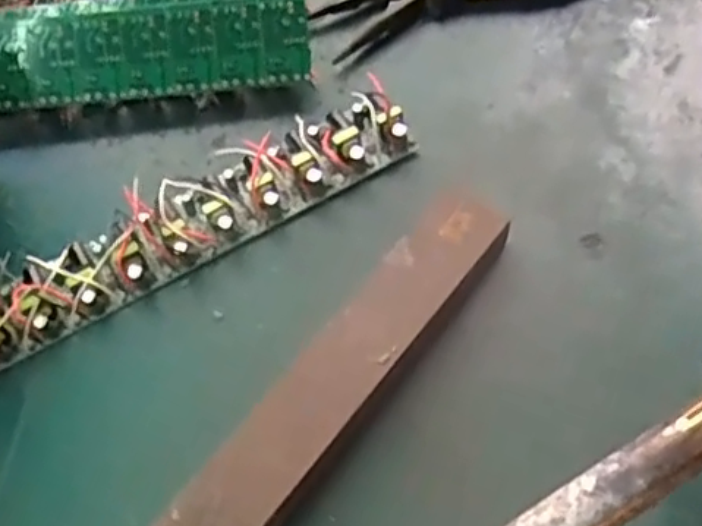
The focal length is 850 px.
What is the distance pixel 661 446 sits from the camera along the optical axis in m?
0.217

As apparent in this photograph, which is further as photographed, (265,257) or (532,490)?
(265,257)

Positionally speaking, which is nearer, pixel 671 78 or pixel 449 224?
pixel 449 224

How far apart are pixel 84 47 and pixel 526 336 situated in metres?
0.227

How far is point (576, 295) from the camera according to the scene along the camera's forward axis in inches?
13.19

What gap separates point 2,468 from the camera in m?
0.320

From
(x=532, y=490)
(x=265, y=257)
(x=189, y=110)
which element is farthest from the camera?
(x=189, y=110)

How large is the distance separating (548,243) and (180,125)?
6.72 inches

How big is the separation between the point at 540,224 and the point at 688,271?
2.29 inches

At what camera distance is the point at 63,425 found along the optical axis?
325 mm

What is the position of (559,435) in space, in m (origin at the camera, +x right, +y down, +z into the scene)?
(0.077, 0.064, 0.318)

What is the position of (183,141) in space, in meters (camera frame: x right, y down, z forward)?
(-0.075, -0.055, 0.379)

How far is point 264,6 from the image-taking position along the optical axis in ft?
1.204

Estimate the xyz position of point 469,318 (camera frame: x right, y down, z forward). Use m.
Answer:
(0.046, 0.022, 0.335)

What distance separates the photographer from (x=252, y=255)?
0.349 metres

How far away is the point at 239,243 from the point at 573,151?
0.145 m

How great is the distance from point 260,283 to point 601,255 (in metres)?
0.136

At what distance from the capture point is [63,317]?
338mm

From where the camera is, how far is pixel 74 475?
31.8 cm

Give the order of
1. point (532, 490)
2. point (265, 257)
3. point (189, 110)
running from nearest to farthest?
point (532, 490), point (265, 257), point (189, 110)

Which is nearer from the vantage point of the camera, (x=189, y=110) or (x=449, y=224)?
(x=449, y=224)

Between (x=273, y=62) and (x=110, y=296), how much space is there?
123 millimetres

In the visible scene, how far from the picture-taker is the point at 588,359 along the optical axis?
0.326 meters
